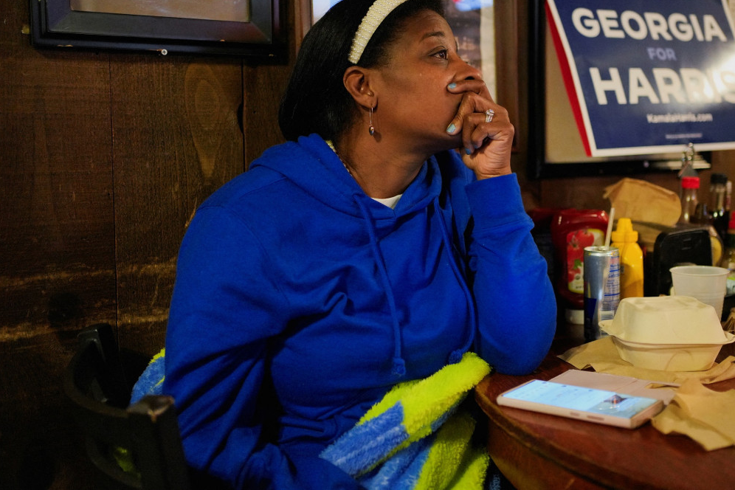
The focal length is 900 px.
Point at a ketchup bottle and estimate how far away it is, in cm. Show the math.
Pixel: (573, 256)
Endpoints: (567, 322), (579, 209)
Size in the image = √((579 − 567)² + (322 − 209)²) = 114 px
Real size ≈ 15.7 cm
Distance from the camera = focal length × real size ÷ size in the image = 900 × 15.7 ÷ 114 = 123.9 cm
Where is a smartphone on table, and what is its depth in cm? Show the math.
Pixel: (581, 402)
Endpoints: (499, 395), (658, 412)
Size in the image = √((658 − 499)² + (412 − 395)²) = 160 px
Real size ≈ 16.2 cm
Distance from the camera = focal length × real size ÷ size in the image = 900 × 16.2 ÷ 160 = 91.1 cm
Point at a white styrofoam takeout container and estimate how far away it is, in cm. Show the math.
Pixel: (667, 333)
Endpoints: (601, 325), (733, 341)
Size in the image = √((733 − 601)² + (341 − 325)²) = 133 px
Real size ≈ 14.9 cm
Distance from the camera = focal length × real size ÷ size in the image = 900 × 14.9 ÷ 133 = 100.8 cm
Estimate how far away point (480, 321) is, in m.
1.092
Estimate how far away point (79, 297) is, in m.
1.209
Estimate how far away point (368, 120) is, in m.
1.113
